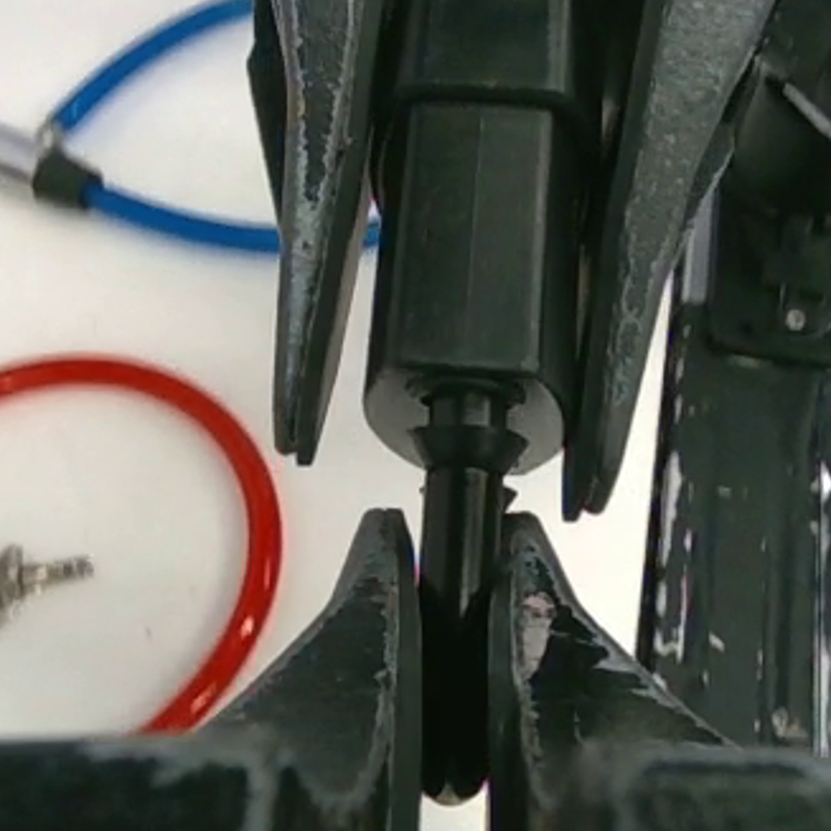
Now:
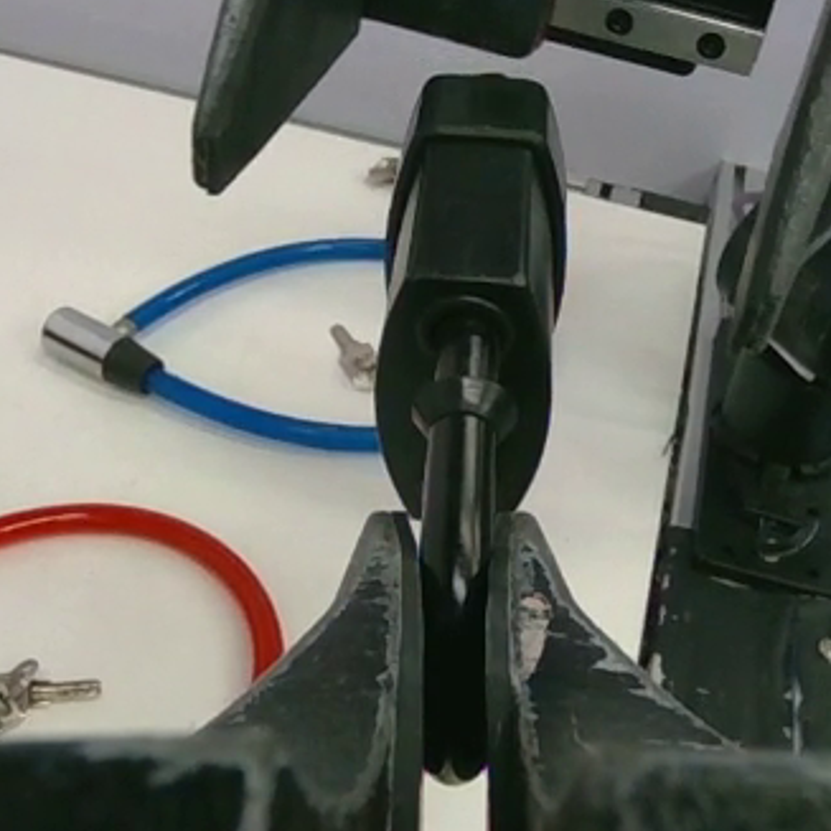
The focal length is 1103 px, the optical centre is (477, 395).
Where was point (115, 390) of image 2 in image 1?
[53, 211]
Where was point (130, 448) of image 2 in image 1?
[84, 279]
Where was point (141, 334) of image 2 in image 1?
[70, 137]
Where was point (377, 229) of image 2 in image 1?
out of view
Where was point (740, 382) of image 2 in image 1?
[755, 125]
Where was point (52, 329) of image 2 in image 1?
out of view
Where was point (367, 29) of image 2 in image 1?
out of view
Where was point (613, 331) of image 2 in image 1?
hidden
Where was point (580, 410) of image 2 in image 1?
hidden
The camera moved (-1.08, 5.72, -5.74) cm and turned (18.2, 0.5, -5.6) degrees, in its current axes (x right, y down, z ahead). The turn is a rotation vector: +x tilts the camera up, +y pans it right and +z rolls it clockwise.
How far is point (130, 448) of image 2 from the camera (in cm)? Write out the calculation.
In image 1: (84, 279)
Lens distortion: small
Corrected for the turn = (84, 279) rotated by (-18.2, -0.5, 5.6) degrees = (64, 594)
Disparity in y = 594 − 448 = 146 px
Pixels from centre = 594 − 395 = 199 px
Depth = (focal length × move down − pixels from centre × move ahead) ÷ disparity = (1103 × 5.72 − 199 × (-5.74)) ÷ 146 = (6309.16 − (-1142.26)) ÷ 146 = 7451.42 ÷ 146 = 51.0 cm
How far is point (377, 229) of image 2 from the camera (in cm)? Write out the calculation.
In image 1: out of view, so can't triangulate
Estimated depth ≈ 68.1 cm
